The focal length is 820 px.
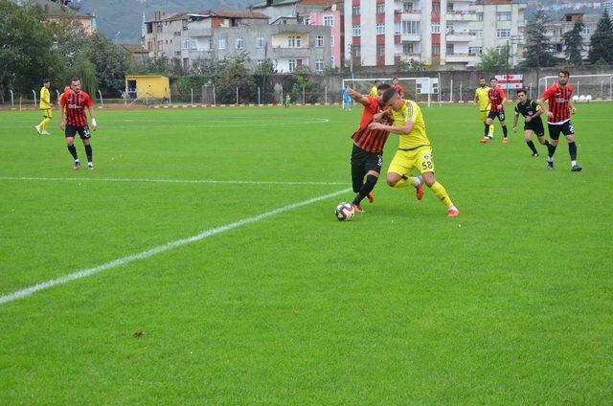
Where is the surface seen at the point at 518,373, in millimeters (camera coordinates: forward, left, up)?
(5664, -1471, -1185)

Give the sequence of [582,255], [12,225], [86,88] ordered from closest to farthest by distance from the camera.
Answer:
[582,255] < [12,225] < [86,88]

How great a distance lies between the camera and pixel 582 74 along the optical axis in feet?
254

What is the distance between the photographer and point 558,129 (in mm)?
18297

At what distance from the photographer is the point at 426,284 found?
7984 millimetres

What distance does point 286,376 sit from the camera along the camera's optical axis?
5645 millimetres

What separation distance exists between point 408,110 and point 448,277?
4255mm

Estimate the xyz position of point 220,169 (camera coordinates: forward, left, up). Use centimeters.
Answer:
(1917, 201, 78)

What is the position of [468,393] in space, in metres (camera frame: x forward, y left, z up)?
(5.36, -1.06, -1.25)

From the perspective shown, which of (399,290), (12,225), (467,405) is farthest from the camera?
(12,225)

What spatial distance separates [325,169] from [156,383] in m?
13.7

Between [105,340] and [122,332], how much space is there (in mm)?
202

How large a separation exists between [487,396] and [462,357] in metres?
0.69

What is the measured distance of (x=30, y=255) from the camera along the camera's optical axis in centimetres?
957

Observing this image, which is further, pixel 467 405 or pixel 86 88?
pixel 86 88

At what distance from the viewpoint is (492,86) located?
28453 mm

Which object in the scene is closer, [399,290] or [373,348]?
[373,348]

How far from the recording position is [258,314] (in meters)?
7.07

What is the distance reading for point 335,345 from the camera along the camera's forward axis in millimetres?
6250

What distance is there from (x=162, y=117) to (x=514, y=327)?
46.7 meters

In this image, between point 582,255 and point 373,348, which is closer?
point 373,348

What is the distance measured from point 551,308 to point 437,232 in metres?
3.71

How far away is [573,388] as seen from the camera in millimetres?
5414
